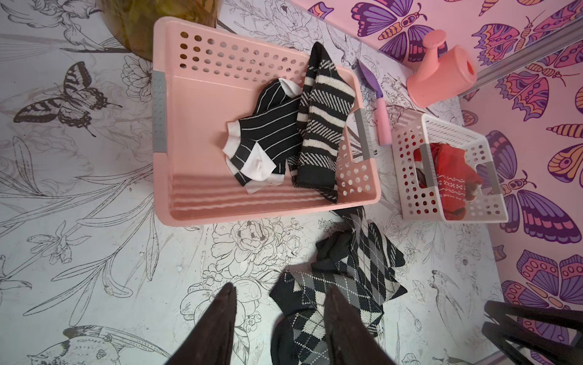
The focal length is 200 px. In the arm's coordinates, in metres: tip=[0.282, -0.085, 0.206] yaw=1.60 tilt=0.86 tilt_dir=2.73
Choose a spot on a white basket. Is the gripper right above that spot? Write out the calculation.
White basket: at (410, 177)
Going straight down, the gripper lands at: (213, 262)
Gap right in the picture ~ 0.384 m
Gap up in the picture ~ 0.149 m
Picture right, in the arm's axes = (cos(yaw), sin(yaw)) = (cos(1.60), sin(1.60)) = (-0.029, 1.000)
Picture up, in the arm's axes = (-sin(yaw), cos(yaw)) = (-1.000, -0.029)
Move = gap right * picture right + gap up * picture up = 0.384 * (-0.029, 1.000) + 0.149 * (-1.000, -0.029) = (-0.160, 0.380) m
Target = tip + move = (0.282, -0.085) + (-0.160, 0.380) = (0.122, 0.295) m
Length of the move = sqrt((-0.160)**2 + 0.380**2) = 0.412 m
Lined up (within 0.02 m)? 0.412 >= 0.02, so no
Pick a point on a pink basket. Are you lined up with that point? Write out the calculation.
Pink basket: at (195, 141)
Going straight down, the gripper lands at: (213, 262)
Gap right in the picture ~ -0.039 m
Gap up in the picture ~ 0.148 m
Picture right, in the arm's axes = (cos(yaw), sin(yaw)) = (cos(1.60), sin(1.60)) = (-0.029, 1.000)
Picture up, in the arm's axes = (-sin(yaw), cos(yaw)) = (-1.000, -0.029)
Move = gap right * picture right + gap up * picture up = -0.039 * (-0.029, 1.000) + 0.148 * (-1.000, -0.029) = (-0.147, -0.043) m
Target = tip + move = (0.282, -0.085) + (-0.147, -0.043) = (0.135, -0.128) m
Length of the move = sqrt((-0.147)**2 + (-0.043)**2) = 0.153 m
Lined up (within 0.02 m)? 0.153 >= 0.02, so no
